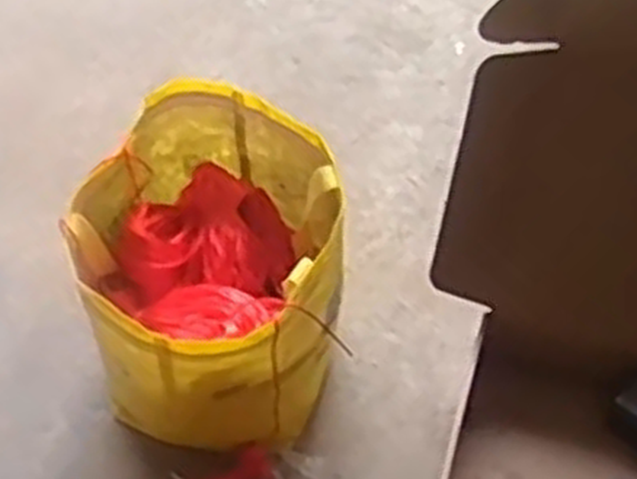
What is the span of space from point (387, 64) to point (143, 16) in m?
0.32

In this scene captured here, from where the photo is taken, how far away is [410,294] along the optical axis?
106.5 cm

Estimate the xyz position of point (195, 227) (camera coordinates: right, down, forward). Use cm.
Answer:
(-11.6, -1.1, 94.2)

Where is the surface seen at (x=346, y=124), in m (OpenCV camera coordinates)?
(0.034, -0.138, 1.196)

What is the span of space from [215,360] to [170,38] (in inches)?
23.98

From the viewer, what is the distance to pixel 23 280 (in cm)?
105.9

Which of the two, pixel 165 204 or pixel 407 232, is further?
pixel 407 232

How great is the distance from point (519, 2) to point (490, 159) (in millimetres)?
167

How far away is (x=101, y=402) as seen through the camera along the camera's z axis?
3.225ft

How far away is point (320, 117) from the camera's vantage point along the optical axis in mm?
1201

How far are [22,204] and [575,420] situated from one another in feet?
2.09

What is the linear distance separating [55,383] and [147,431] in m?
0.12

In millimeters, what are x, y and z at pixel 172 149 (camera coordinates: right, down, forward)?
(-137, -85, 944)

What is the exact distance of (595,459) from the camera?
93.0 cm

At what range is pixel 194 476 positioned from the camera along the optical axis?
938 mm

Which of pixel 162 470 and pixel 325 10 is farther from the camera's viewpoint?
pixel 325 10

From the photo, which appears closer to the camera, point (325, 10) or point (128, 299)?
point (128, 299)

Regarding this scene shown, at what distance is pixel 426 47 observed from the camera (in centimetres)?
125.8

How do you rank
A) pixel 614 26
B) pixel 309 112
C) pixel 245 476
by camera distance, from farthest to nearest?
pixel 309 112 → pixel 245 476 → pixel 614 26

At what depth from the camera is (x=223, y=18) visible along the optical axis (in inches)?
50.99

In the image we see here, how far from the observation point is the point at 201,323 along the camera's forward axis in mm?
824

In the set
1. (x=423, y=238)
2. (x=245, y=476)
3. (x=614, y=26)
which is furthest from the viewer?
(x=423, y=238)

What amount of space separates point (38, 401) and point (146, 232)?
0.23 m
